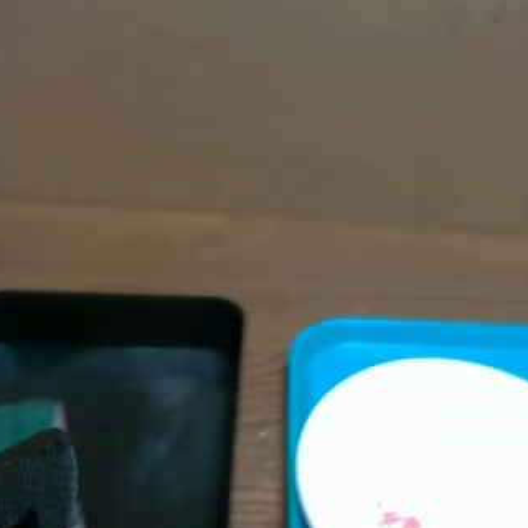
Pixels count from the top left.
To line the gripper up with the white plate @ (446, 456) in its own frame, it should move 65 mm to the right and 168 mm down.
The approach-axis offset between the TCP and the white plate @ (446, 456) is 166 mm.
